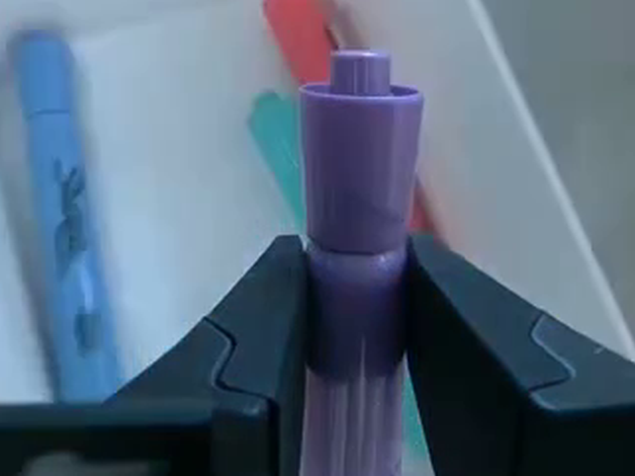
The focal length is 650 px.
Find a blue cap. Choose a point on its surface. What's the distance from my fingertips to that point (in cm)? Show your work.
Where the fingertips would meet: at (365, 269), depth ≈ 10.9 cm
Blue cap: at (40, 56), depth ≈ 19.2 cm
Forward = object depth - fingertip depth = 19.2 - 10.9 = 8.3 cm
Right of the fingertips ≈ -8.9 cm
Down from the fingertips ≈ -4.9 cm
Distance = sqrt(forward^2 + right^2 + down^2) = sqrt(8.3^2 + (-8.9)^2 + (-4.9)^2) = 13.1 cm
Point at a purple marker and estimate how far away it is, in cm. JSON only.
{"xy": [361, 111], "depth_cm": 8.6}
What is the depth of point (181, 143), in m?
0.22
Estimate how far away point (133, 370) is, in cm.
19.3
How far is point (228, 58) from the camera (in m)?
0.22
